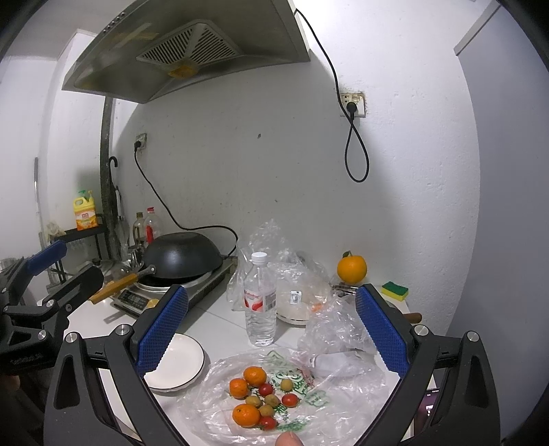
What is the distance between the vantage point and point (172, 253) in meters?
0.613

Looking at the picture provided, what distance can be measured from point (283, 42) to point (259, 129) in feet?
1.113

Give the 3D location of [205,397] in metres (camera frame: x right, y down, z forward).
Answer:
(-0.121, 0.319, 0.279)

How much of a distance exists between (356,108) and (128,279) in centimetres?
90.1

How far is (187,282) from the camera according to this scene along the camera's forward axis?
22.68 inches

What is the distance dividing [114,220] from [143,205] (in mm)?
270

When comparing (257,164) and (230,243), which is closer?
(257,164)

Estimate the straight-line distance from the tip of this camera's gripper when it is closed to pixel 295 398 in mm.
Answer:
307

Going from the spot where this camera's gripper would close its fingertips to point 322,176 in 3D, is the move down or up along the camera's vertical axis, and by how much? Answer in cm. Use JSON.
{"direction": "up", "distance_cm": 19.6}

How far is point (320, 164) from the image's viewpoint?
67.4cm

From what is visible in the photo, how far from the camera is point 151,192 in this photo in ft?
3.066

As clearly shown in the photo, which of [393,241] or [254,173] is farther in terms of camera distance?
[254,173]

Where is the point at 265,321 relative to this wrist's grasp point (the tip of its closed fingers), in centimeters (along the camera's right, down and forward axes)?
(-1.5, 17.4, 29.7)

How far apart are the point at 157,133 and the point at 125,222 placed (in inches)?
21.50

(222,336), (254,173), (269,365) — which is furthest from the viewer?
(254,173)

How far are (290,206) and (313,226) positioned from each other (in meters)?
0.107

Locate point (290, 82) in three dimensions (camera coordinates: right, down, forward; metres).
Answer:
(0.069, -0.517, 0.642)

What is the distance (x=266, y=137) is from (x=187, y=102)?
43.9 centimetres

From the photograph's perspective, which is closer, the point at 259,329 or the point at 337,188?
the point at 259,329

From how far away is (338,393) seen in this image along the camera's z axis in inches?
11.11

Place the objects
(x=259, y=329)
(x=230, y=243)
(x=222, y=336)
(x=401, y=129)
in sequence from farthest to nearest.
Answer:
(x=230, y=243)
(x=401, y=129)
(x=222, y=336)
(x=259, y=329)

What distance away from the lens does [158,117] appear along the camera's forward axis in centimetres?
85.2

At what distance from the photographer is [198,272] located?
0.623 meters

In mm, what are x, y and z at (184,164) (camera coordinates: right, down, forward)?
(-380, -263, 843)

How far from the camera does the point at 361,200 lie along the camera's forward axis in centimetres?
65.2

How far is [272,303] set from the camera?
1.410ft

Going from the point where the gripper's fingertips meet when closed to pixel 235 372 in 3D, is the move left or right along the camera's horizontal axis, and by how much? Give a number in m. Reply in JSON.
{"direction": "left", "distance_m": 0.072}
